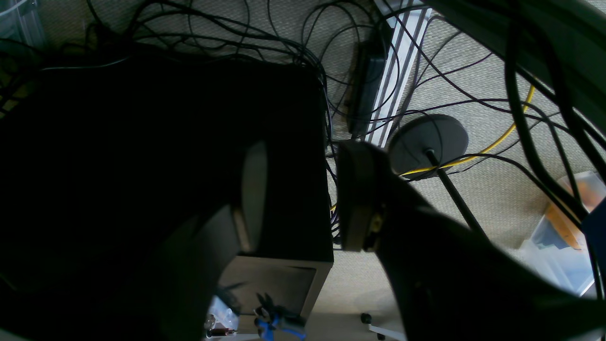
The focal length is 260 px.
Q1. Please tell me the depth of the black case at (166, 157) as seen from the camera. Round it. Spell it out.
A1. thirty-three centimetres

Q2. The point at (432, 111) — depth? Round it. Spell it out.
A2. sixty-seven centimetres

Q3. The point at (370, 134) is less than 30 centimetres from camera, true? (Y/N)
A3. N

